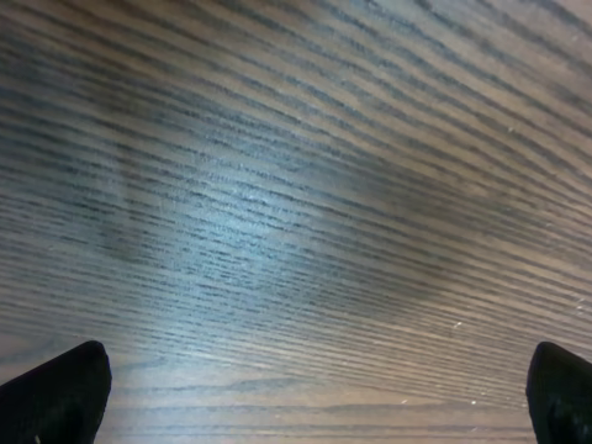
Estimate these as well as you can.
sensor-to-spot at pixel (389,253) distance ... 0.115 m.
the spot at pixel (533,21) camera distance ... 0.078 m.
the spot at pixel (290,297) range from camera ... 0.123 m.
